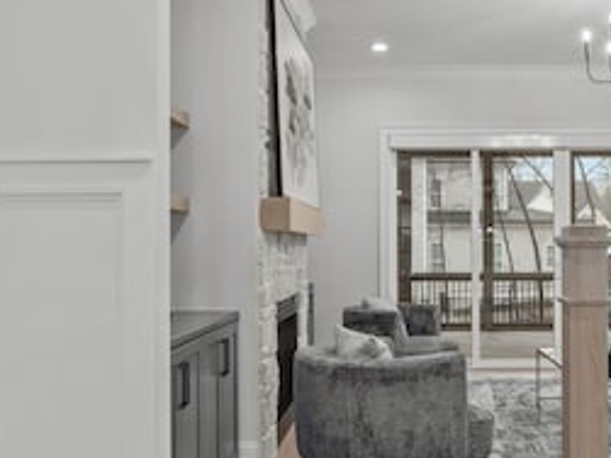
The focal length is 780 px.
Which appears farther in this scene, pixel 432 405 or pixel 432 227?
pixel 432 227

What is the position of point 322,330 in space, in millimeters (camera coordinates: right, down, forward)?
(180, 946, 7278)

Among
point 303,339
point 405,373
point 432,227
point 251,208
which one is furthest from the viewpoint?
point 432,227

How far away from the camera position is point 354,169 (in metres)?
7.31

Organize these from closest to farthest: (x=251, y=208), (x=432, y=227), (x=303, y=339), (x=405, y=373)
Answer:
(x=405, y=373) < (x=251, y=208) < (x=303, y=339) < (x=432, y=227)

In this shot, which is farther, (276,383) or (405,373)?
(276,383)

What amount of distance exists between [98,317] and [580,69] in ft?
19.6

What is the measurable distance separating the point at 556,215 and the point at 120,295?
5784mm

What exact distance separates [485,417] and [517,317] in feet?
13.4

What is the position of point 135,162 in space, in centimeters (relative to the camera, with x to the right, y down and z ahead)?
(-48, -19, 235)

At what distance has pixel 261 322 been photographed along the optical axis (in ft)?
13.4

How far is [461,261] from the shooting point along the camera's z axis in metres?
7.36

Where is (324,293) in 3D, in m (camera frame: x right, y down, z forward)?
(0.20, 0.60, 7.23)

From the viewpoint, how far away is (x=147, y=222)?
7.68 ft

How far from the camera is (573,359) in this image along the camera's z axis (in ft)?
7.16

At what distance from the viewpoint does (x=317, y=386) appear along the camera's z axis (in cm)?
327

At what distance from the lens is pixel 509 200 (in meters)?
7.35

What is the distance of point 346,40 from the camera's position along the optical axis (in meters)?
6.43

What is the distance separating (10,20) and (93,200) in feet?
1.87

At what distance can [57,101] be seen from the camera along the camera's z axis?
2388mm

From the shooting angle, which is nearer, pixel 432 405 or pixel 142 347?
pixel 142 347

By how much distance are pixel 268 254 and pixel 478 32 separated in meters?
2.92

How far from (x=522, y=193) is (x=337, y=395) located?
4.69m
